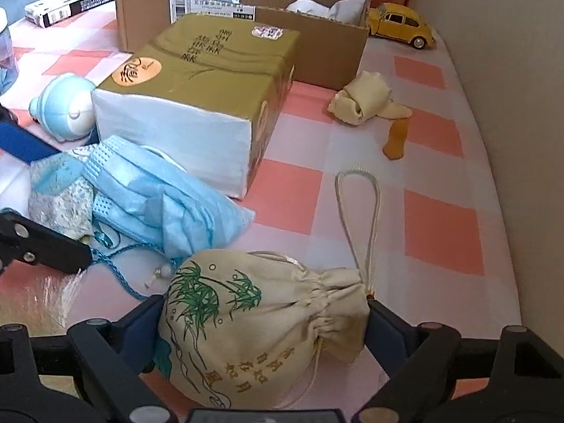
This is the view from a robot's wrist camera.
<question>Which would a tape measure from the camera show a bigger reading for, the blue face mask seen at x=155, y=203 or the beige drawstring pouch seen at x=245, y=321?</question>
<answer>the blue face mask</answer>
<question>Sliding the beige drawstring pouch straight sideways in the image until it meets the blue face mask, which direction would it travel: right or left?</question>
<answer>left</answer>
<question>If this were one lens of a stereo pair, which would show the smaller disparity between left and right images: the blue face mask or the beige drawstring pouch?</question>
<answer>the blue face mask</answer>
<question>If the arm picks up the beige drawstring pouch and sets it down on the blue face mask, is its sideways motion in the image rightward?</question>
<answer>no</answer>
